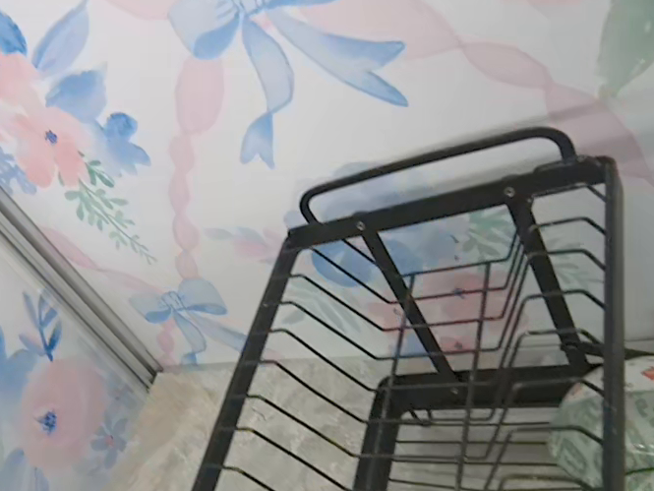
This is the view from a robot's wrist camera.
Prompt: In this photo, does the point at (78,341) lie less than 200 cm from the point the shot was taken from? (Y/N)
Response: Y

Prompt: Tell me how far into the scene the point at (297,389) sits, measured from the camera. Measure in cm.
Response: 72.9 cm from the camera.

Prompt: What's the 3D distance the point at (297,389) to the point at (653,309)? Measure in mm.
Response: About 333 mm apart.

